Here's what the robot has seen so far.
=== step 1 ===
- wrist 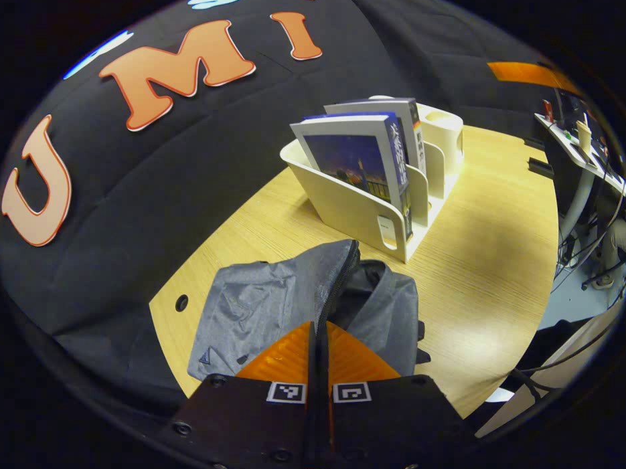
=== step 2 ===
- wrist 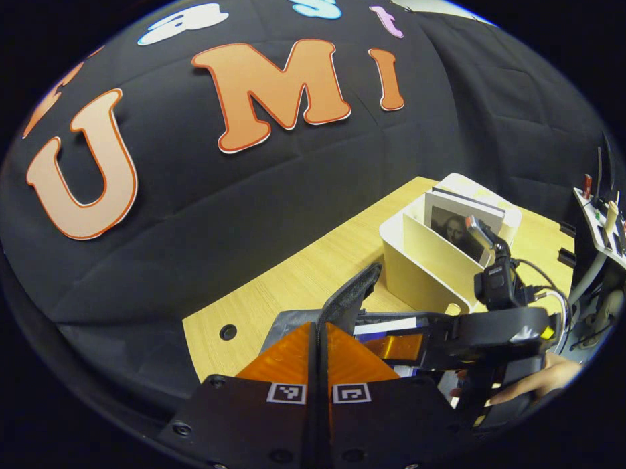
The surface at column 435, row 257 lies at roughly 41.8 centimetres from the camera.
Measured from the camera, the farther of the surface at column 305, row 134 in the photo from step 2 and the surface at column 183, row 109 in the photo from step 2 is the surface at column 305, row 134 in the photo from step 2.
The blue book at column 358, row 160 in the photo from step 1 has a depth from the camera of 27.4 centimetres.
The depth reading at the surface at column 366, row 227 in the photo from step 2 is 73.5 centimetres.
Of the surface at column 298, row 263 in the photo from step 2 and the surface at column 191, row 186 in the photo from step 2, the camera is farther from the surface at column 298, row 263 in the photo from step 2.
